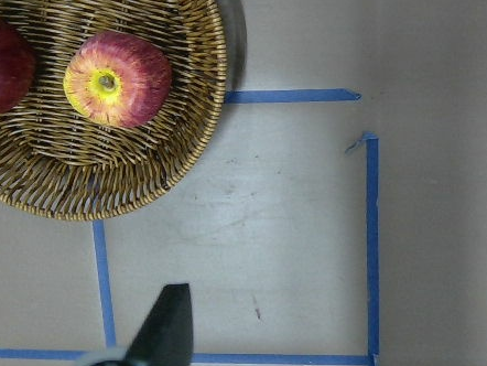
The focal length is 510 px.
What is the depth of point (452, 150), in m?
0.408
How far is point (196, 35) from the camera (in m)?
0.386
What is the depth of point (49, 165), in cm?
42.0
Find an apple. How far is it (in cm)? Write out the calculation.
Pixel: (117, 82)
Edges: (73, 57), (162, 102)
Apparent size = √((162 − 73)² + (102 − 57)²) = 100 px
Real size ≈ 6.5 cm
Distance from the camera = focal length × real size / apparent size = 510 × 6.5 / 100 = 33.1 cm
